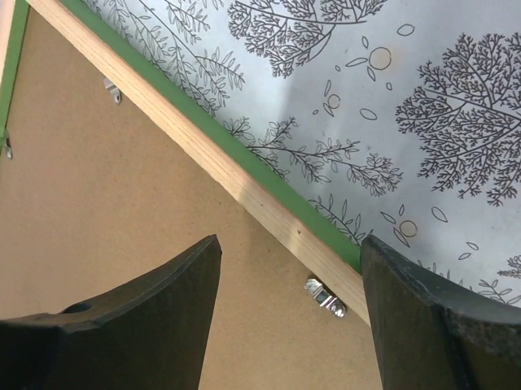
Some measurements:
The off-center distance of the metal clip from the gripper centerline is 17 mm to the right.
